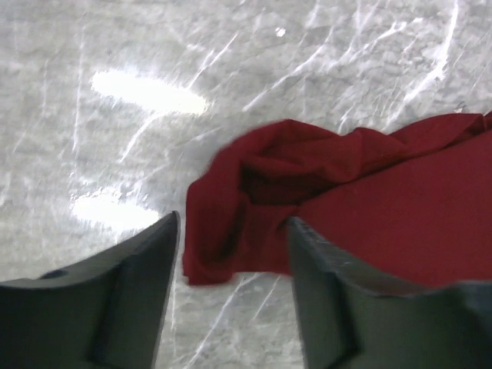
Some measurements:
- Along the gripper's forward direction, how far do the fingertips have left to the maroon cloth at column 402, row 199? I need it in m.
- Roughly 0.072 m.
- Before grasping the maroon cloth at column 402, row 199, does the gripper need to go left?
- No.
